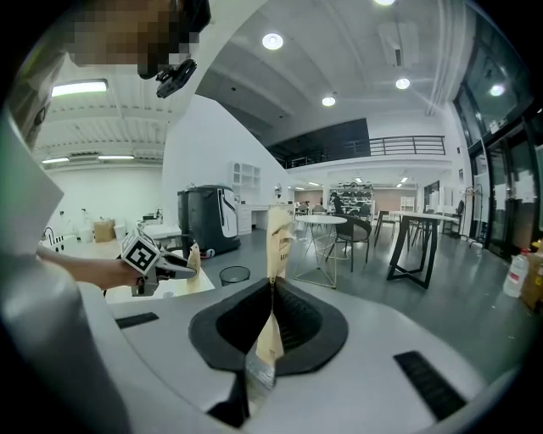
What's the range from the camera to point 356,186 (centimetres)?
503.4 centimetres
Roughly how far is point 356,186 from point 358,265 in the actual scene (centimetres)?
475.5 centimetres
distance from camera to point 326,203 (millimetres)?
6012 millimetres
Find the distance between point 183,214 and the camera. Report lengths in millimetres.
1917 millimetres
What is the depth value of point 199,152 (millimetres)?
2458 millimetres
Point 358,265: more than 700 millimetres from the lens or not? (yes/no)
Yes
